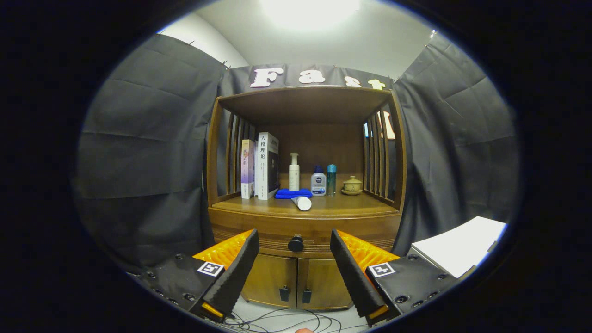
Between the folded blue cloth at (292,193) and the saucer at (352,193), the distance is 9.3 inches.
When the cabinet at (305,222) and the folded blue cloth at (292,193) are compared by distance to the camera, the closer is the cabinet.
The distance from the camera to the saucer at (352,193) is 22.6 inches.
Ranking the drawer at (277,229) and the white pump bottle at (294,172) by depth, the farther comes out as the white pump bottle.
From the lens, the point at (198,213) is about 31.1 inches away.
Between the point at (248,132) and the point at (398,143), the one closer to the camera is the point at (398,143).
